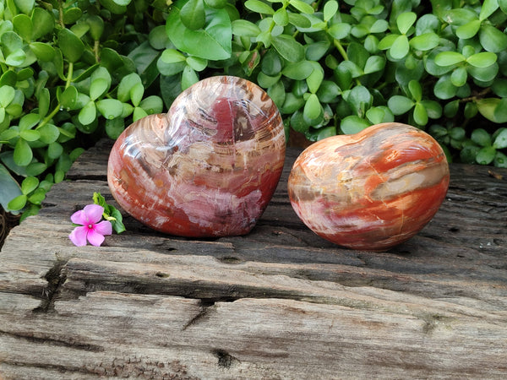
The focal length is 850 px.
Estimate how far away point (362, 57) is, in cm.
69.0
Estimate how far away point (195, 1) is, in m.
0.627
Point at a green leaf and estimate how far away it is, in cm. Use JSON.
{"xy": [460, 16], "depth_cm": 65.8}
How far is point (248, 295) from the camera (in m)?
0.528
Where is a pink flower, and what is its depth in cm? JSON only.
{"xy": [89, 226], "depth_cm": 57.9}
